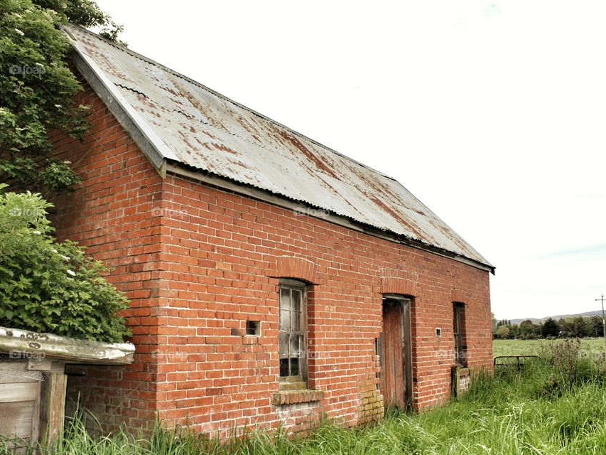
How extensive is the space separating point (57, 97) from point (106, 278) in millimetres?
2391

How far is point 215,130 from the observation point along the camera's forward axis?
818cm

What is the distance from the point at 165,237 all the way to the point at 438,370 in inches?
288

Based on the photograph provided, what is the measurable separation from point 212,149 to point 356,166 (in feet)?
25.4

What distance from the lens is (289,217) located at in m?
7.47

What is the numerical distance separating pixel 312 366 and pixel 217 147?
3.25 metres

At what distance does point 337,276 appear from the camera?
8.33m

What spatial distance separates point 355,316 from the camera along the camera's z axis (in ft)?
28.3

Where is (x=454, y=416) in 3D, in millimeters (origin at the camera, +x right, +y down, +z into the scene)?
(2520, 3153, 9220)

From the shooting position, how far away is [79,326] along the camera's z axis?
4.84 meters

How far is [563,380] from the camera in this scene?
34.3ft

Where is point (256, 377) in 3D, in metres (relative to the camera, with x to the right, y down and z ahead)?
(-0.56, 1.80, 6.60)

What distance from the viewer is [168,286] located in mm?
5768

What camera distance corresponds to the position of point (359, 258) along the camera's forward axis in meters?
8.93

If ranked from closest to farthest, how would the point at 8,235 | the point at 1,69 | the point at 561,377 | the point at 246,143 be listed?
the point at 8,235 → the point at 1,69 → the point at 246,143 → the point at 561,377

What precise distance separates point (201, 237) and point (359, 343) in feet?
11.9

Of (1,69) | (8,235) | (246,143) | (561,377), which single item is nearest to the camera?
(8,235)

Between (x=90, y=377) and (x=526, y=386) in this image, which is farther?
(x=526, y=386)

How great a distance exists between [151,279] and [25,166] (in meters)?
2.18

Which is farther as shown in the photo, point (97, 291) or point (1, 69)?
point (1, 69)

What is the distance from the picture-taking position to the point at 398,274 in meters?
10.0

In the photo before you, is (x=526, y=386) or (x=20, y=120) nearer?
(x=20, y=120)

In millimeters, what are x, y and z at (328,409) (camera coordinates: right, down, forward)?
(358, 2554, 7742)
